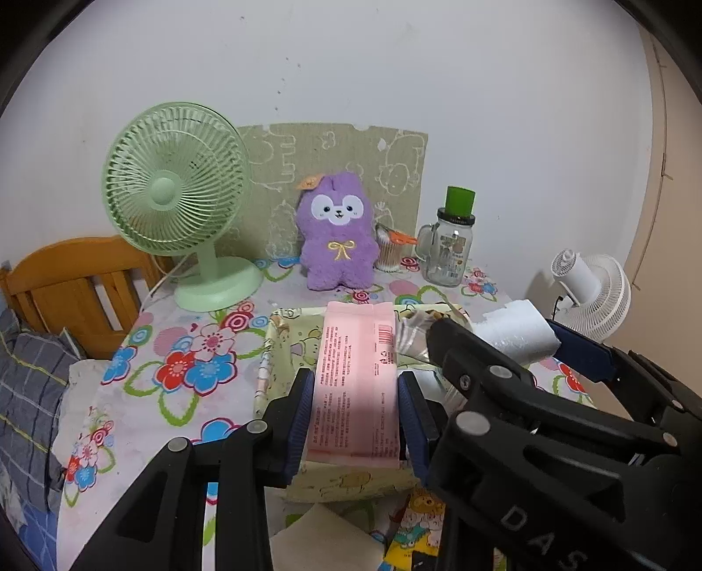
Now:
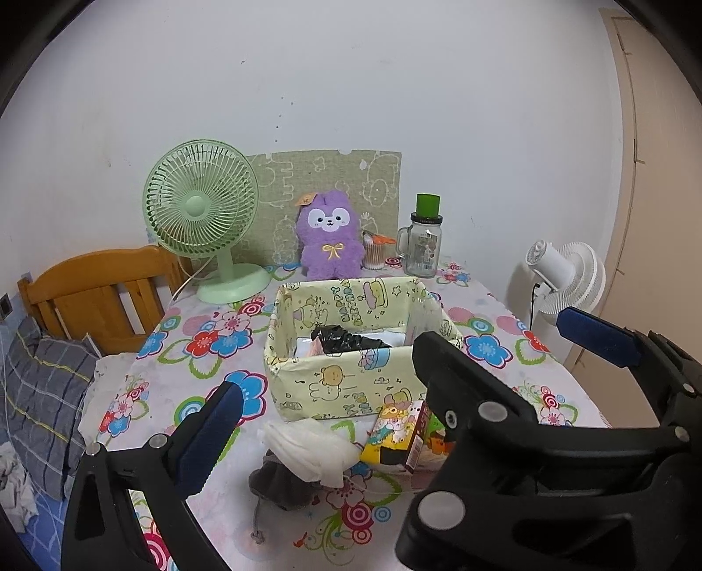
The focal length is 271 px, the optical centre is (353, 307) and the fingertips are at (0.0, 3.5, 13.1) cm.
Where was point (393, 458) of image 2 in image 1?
[428, 566]
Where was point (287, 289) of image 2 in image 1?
[283, 317]
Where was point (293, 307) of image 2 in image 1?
[291, 340]
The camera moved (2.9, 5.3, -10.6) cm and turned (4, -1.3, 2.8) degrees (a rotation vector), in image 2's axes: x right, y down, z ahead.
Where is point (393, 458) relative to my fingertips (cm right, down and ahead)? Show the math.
Match in image 1: (428, 566)
Lens distortion: too large to triangulate
Depth ≈ 20.9 cm
Right of the camera ≈ 3.5 cm
Down from the camera ≈ 13.3 cm
Offset = (right, down, depth) - fingertips = (3.5, 13.3, 20.9) - (0.0, 3.5, 13.1) = (3.5, 9.8, 7.8) cm
Between the fingers? no
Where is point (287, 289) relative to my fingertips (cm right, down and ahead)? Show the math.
Match in image 1: (283, 317)
Lens distortion: small
Corrected for the turn = (283, 317) rotated by (-4, 1.3, -2.8) degrees = (290, 339)
Parallax in y = 339 - 289 = 50 px
Pixels from centre = 339 - 307 = 32 px
Depth = (focal length · move down - pixels from centre · move ahead) / parallax = (271 · 5.3 - 32 · (-10.6)) / 50 = (1436.3 - (-339.2)) / 50 = 1775.5 / 50 = 35.5 cm
Right of the camera ≈ -9.0 cm
Down from the camera ≈ -2.4 cm
Offset = (right, down, depth) - fingertips = (-9.0, -2.4, 35.5) - (0.0, 3.5, 13.1) = (-9.0, -5.9, 22.4) cm
Between the fingers? no
